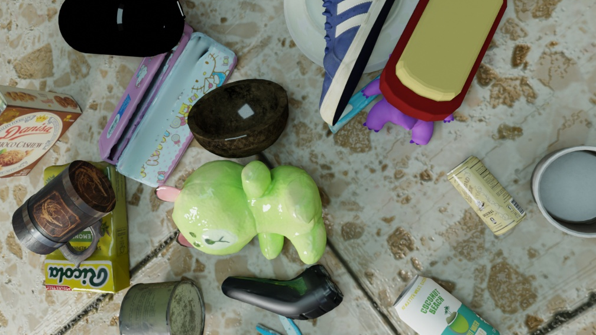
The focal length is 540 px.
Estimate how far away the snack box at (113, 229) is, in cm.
76.2
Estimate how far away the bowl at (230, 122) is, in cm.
65.2
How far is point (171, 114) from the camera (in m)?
0.682
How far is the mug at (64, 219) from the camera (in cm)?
70.6
